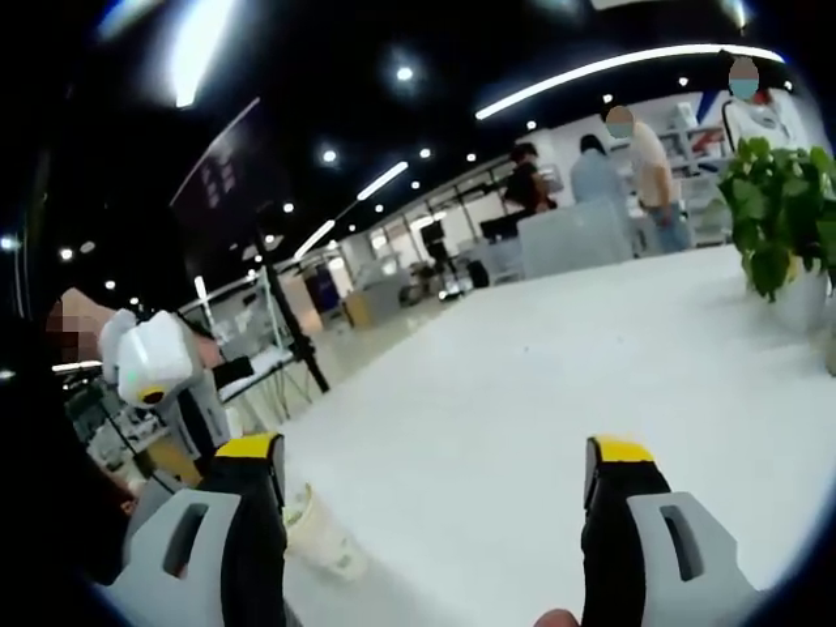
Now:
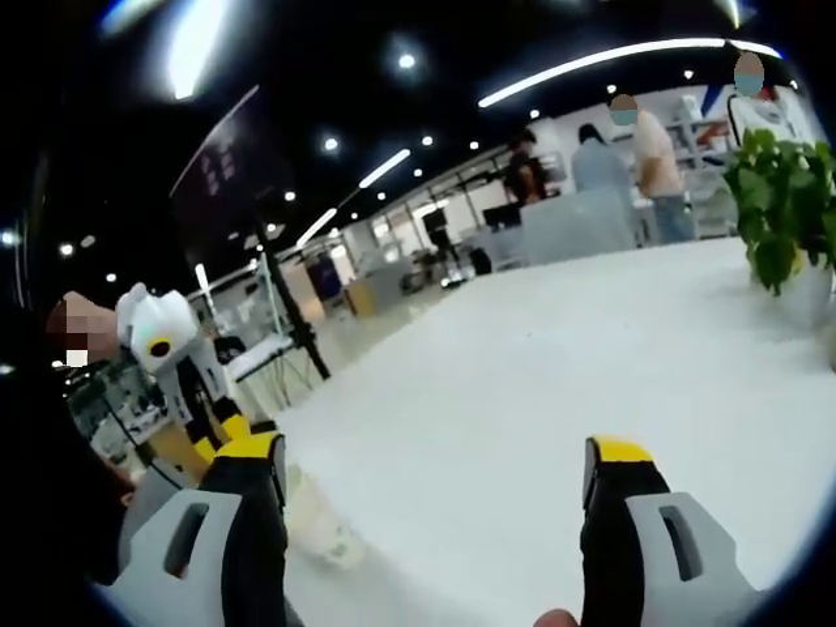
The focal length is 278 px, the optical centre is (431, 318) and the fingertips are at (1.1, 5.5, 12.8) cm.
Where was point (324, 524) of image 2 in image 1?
[329, 537]
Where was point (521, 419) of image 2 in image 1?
[519, 431]
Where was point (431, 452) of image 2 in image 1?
[431, 465]
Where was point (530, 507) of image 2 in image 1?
[529, 516]
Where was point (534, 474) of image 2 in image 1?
[533, 484]
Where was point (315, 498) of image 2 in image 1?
[320, 511]
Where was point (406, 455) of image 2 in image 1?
[407, 468]
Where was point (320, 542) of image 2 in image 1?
[326, 554]
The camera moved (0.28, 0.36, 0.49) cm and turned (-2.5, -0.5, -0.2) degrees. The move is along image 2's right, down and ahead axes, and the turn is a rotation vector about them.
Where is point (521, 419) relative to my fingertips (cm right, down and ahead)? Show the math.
In image 1: (519, 431)
Lens distortion: small
Without the rotation = (519, 431) rotated by (2.5, 0.5, 0.2) degrees = (520, 418)
Disparity in x = 520 - 521 = -1 px, too small to triangulate
Estimated depth ≈ 33.2 cm
Right of the camera ≈ 11.7 cm
Down from the camera ≈ 13.3 cm
Offset = (right, down, depth) - fingertips = (11.7, 13.3, 33.2) - (1.1, 5.5, 12.8) = (10.6, 7.8, 20.4) cm
If I closed now, would that point be between the fingertips? no
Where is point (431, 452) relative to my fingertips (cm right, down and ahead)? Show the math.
In image 1: (431, 465)
Lens distortion: small
Without the rotation = (431, 465) rotated by (2.5, 0.5, 0.2) degrees = (433, 450)
Disparity in x = 433 - 431 = 2 px, too small to triangulate
Estimated depth ≈ 33.8 cm
Right of the camera ≈ 0.0 cm
Down from the camera ≈ 17.9 cm
Offset = (right, down, depth) - fingertips = (0.0, 17.9, 33.8) - (1.1, 5.5, 12.8) = (-1.1, 12.4, 21.0) cm
If I closed now, would that point be between the fingertips? no
